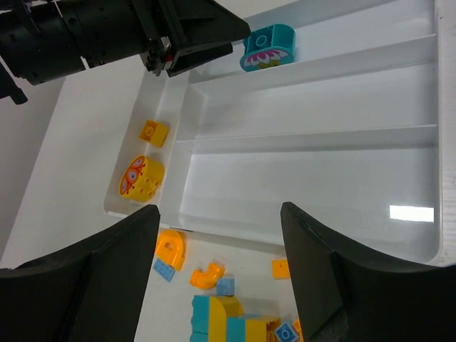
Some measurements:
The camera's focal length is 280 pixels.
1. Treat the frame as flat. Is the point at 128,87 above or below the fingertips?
Above
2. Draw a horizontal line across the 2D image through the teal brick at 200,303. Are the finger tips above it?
Yes
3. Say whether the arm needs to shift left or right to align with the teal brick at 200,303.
Left
